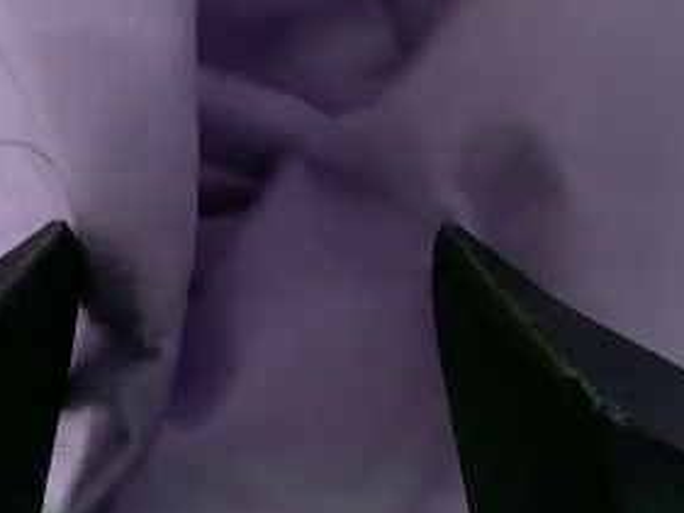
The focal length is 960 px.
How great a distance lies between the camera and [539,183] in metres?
0.17

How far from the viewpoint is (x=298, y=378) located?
15.4 cm

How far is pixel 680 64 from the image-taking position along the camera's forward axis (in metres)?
0.16

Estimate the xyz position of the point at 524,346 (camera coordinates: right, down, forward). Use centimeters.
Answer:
(1.9, 0.9, 10.2)

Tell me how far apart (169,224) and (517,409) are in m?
0.06

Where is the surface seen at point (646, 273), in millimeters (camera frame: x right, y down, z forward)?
(51, 2, 167)

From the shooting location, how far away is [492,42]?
0.526 feet

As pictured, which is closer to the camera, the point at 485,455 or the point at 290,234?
the point at 485,455

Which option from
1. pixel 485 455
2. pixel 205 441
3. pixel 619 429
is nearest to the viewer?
pixel 619 429

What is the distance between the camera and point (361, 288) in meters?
0.16

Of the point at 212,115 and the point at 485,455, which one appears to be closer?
the point at 485,455

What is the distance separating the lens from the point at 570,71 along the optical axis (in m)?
0.16

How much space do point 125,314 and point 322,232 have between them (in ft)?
0.12

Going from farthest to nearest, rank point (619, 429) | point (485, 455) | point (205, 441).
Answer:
point (205, 441)
point (485, 455)
point (619, 429)

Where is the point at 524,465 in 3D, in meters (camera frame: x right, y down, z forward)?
(0.019, 0.021, 0.104)

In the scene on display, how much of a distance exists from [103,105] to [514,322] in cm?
6.5

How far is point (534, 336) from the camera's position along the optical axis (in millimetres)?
101

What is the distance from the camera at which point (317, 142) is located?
0.16 metres

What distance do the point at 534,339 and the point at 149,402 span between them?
0.07 meters

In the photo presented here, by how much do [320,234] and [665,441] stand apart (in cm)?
9.3

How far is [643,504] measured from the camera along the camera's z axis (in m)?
0.07

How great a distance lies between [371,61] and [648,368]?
0.09 m

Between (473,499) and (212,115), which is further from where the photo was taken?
(212,115)
